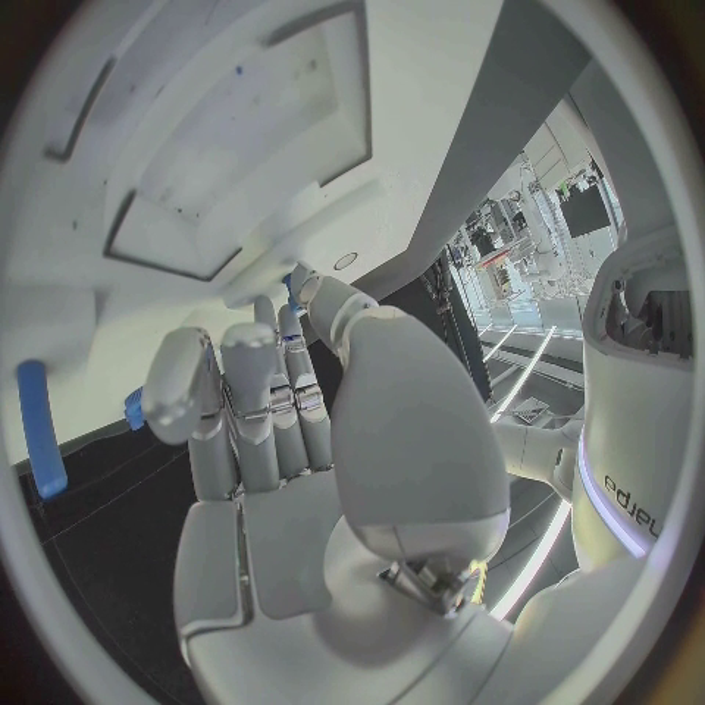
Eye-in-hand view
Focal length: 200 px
Along the camera's viewing axis, point <223, 298> is 109 mm out.
Along the camera's viewing axis, point <174, 268> is 44 mm out.
Along the camera's viewing axis, point <470, 191> is 163 mm out.
Along the camera's viewing axis, point <259, 278> is 114 mm out.
Along the camera's viewing axis, point <221, 300> is 109 mm out.
Along the camera's viewing axis, point <431, 313> is 662 mm out.
